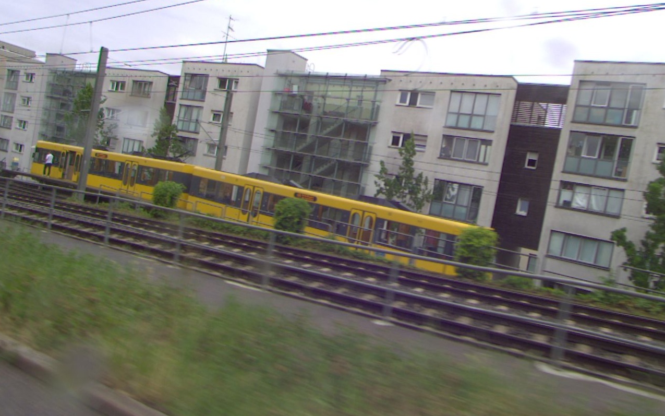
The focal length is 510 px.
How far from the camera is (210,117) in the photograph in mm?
45264

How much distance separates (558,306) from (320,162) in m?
31.2

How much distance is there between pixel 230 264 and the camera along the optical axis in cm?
1207

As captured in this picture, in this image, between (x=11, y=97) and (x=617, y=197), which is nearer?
(x=617, y=197)

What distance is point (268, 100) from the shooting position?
40.3 m

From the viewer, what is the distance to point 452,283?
41.9ft

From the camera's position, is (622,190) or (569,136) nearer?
(622,190)

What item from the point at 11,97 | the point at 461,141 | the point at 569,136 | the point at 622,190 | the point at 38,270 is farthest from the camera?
the point at 11,97

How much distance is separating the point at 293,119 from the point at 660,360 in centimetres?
3582

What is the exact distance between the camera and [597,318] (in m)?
9.34

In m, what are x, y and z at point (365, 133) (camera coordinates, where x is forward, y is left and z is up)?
(38.84, -2.57, 5.40)

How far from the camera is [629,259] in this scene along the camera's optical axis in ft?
69.7

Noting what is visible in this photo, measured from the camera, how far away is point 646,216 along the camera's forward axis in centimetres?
2506

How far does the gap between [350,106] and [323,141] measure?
4.01m

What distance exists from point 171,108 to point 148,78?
3470 mm

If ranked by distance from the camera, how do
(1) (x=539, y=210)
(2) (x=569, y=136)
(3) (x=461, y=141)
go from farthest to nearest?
(3) (x=461, y=141) > (1) (x=539, y=210) > (2) (x=569, y=136)

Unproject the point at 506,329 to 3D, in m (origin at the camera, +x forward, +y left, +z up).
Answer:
(8.20, -2.87, -1.91)

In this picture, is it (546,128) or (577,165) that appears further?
(546,128)

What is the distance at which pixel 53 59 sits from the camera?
60055mm

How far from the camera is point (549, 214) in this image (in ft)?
91.2

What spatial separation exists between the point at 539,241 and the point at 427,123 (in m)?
9.95

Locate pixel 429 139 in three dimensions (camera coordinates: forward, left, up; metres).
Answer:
(32.59, -6.23, 4.20)

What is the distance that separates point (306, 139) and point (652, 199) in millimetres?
26668
